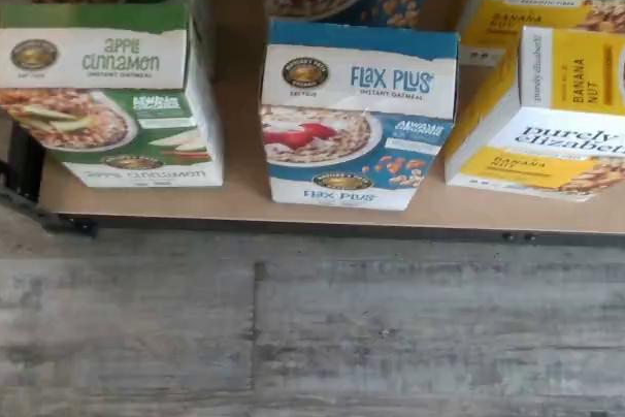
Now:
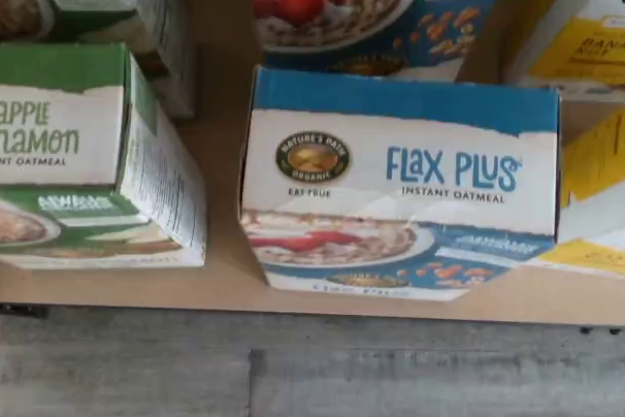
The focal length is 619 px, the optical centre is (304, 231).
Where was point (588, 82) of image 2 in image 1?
[501, 48]
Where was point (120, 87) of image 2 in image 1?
[184, 30]
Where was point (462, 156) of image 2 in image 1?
[397, 72]
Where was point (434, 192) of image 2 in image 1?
[380, 93]
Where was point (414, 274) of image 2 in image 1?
[374, 170]
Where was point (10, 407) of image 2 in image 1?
[67, 305]
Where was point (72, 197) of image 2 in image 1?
[155, 98]
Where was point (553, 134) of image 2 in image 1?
[453, 60]
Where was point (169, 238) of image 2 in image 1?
[204, 147]
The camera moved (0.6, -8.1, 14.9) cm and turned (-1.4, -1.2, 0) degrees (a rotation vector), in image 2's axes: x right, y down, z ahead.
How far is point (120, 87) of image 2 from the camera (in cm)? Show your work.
Match in image 1: (184, 30)
Lens distortion: small
Corrected for the turn = (184, 30) rotated by (1.4, 1.2, 0) degrees = (196, 14)
Shift in x = 196 - 120 = 76 px
Pixels from centre = 196 - 304 = -108 px
Depth = (focal length · move right - pixels from centre · move ahead) / shift = (619 · 0.6 - (-108) · 14.9) / 76 = (371.4 - (-1609.2)) / 76 = 1980.6 / 76 = 26.1 cm
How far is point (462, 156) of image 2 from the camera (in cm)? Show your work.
Match in image 1: (397, 72)
Lens distortion: small
Corrected for the turn = (397, 72) rotated by (1.4, 1.2, 0) degrees = (411, 55)
Shift in y = 55 - 156 = -101 px
Pixels from centre = 55 - 231 = -176 px
Depth = (focal length · move down - pixels from centre · move ahead) / shift = (619 · (-8.1) - (-176) · 14.9) / (-101) = (-5013.9 - (-2622.4)) / (-101) = -2391.5 / (-101) = 23.7 cm
